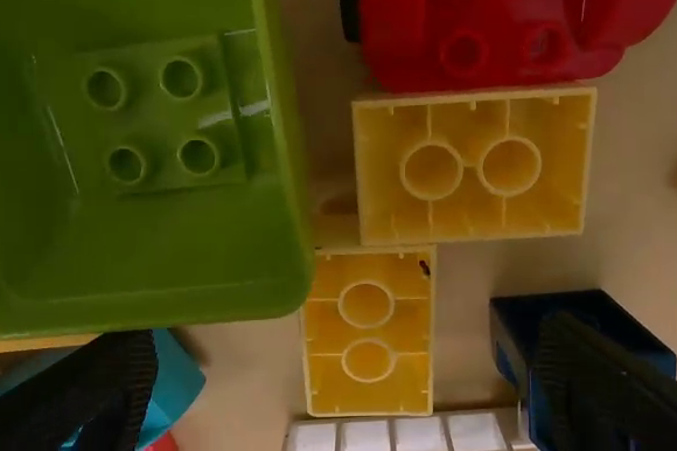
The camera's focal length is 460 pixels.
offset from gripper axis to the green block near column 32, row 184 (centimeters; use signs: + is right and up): (-7, 3)
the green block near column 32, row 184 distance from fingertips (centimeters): 8
